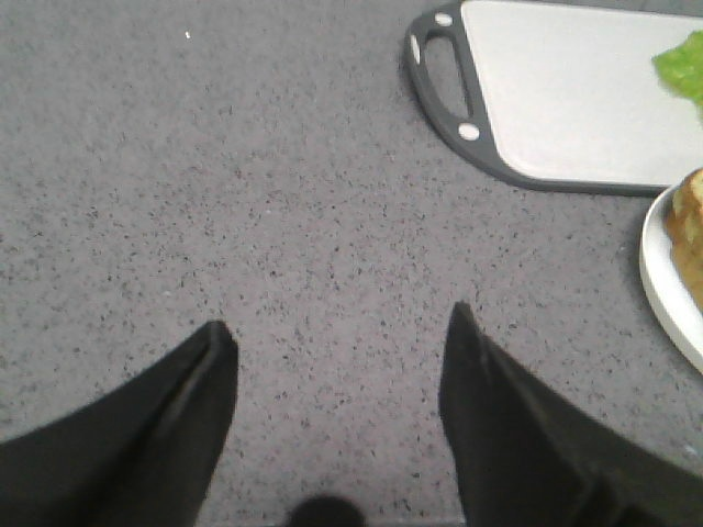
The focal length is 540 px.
> distance camera pixel (14, 283)
Roughly is fine.
roughly 11 inches
> Give me the range from the camera to pixel (356, 336). Roughly is fine.
roughly 11 inches
> Could you check if pixel (500, 381) is closer to the camera than 3 inches? Reply YES or NO.
NO
> i need the depth for pixel (544, 289)
Roughly is fine.
roughly 12 inches
